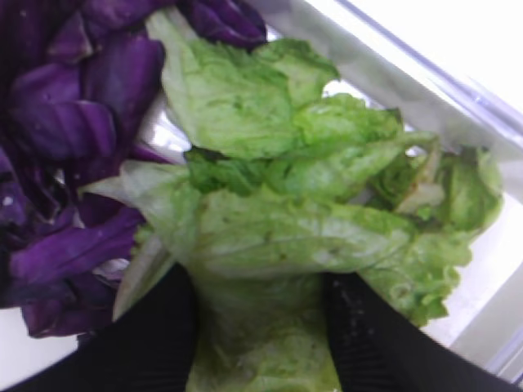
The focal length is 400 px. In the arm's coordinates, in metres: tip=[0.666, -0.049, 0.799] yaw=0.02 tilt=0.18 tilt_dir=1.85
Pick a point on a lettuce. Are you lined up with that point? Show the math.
Lettuce: at (270, 229)
Going straight down, the gripper lands at: (263, 293)
Gap right in the image ≈ 0.003 m
Gap up in the image ≈ 0.028 m
Image right, in the arm's axes = (cos(yaw), sin(yaw)) = (cos(0.02), sin(0.02)) = (1.000, 0.020)
Image up, in the arm's axes = (-sin(yaw), cos(yaw)) = (-0.020, 1.000)
Move = gap right · image right + gap up · image up = 0.003 · (1.000, 0.020) + 0.028 · (-0.020, 1.000) = (0.002, 0.028) m
Goal = tip + move = (0.666, -0.049) + (0.002, 0.028) = (0.668, -0.021) m
Length of the move = √(0.002² + 0.028²) = 0.028 m
Lined up (within 0.02 m)? 0.028 ≥ 0.02, so no
